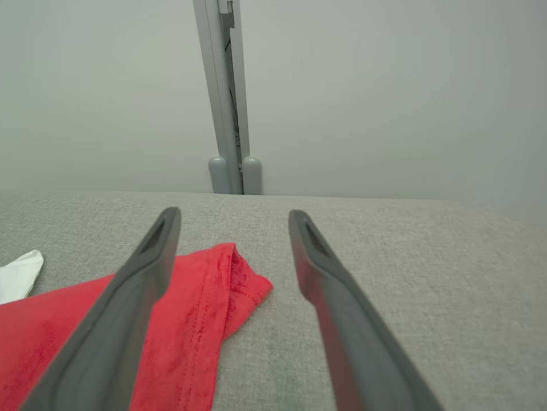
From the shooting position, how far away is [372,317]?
0.07 metres

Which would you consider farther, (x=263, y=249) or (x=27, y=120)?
(x=27, y=120)

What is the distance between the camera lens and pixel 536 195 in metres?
0.55

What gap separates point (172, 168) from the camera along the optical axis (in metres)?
0.58

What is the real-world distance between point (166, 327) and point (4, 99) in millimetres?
672

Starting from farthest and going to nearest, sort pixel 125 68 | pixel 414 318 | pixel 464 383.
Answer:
pixel 125 68 → pixel 414 318 → pixel 464 383

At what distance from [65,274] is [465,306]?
0.941ft

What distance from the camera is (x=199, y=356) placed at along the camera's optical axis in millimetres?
144

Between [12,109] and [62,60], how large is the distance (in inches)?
7.79

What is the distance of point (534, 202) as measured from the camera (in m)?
0.56

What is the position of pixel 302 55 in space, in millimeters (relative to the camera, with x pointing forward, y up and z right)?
(424, 225, 43)

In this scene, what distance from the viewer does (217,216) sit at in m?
0.27

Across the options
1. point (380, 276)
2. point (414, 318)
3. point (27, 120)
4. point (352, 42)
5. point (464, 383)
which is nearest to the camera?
point (464, 383)

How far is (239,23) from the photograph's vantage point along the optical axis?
1.311 feet

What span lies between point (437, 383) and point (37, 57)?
68.4 cm

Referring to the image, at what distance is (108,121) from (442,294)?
588 millimetres

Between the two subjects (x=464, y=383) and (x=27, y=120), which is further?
(x=27, y=120)

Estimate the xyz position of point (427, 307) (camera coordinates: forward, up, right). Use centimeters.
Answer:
(19.0, -6.5, 9.8)

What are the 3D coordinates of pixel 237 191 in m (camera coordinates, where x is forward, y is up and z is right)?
(0.609, 0.031, -0.079)

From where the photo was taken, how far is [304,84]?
17.82 inches

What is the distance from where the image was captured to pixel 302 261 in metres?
0.09

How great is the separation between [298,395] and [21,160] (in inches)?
31.90

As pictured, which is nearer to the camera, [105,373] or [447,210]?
[105,373]
